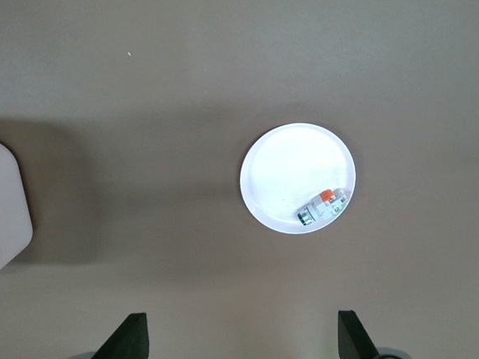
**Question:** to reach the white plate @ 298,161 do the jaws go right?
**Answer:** Yes

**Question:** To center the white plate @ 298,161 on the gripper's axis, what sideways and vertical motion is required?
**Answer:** Right by 2.7 in, up by 3.2 in

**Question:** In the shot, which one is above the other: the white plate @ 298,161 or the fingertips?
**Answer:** The white plate @ 298,161

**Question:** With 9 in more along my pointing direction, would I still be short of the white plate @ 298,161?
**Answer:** Yes

